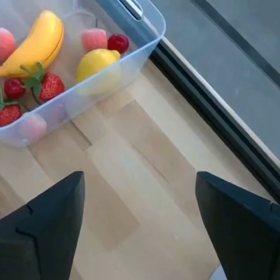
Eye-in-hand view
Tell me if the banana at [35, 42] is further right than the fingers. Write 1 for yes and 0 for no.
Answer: 0
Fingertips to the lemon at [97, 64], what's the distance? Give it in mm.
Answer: 184 mm
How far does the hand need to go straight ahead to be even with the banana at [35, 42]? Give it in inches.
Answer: 7.4 in
